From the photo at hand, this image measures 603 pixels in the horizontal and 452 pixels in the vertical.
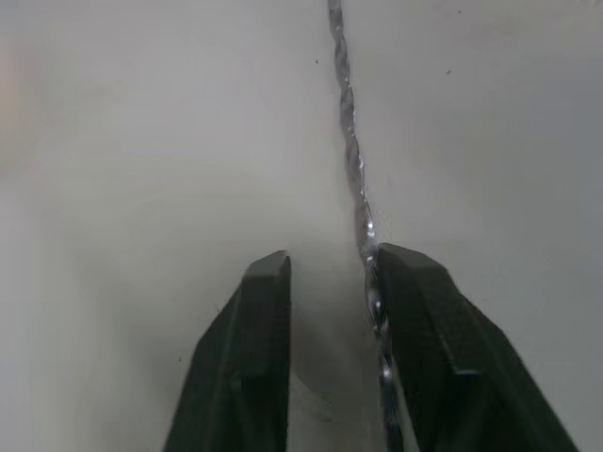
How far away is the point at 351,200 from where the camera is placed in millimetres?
103

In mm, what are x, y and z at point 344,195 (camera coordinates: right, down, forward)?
(12, -9, 104)

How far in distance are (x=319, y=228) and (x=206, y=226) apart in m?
0.03

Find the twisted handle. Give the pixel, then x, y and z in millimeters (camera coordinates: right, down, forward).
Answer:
(356,187), at (16, -11, 104)

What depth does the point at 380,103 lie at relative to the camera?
0.11 metres

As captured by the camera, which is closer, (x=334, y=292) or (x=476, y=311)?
(x=476, y=311)

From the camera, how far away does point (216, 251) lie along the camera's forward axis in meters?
0.10

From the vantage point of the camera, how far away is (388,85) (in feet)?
0.38

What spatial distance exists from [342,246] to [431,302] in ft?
0.12

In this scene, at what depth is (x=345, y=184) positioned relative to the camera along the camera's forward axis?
105 mm

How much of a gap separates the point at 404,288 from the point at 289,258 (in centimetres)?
3.3

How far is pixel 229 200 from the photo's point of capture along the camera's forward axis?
0.351 feet

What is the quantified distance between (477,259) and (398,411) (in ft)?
0.14

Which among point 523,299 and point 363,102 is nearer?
point 523,299

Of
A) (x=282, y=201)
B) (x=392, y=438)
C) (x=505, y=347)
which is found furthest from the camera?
(x=282, y=201)

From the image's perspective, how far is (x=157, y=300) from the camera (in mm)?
95

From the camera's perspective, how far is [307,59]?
121 mm

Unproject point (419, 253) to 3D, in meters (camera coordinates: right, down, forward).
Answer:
(0.028, 0.006, 0.088)
